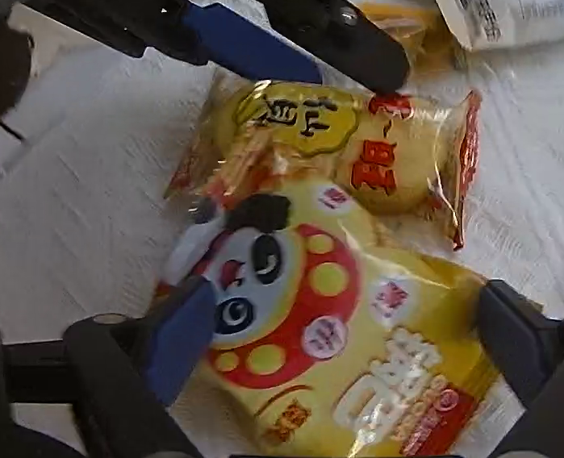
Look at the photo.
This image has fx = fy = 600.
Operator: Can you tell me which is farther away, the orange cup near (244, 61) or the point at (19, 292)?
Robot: There isn't an orange cup in this view.
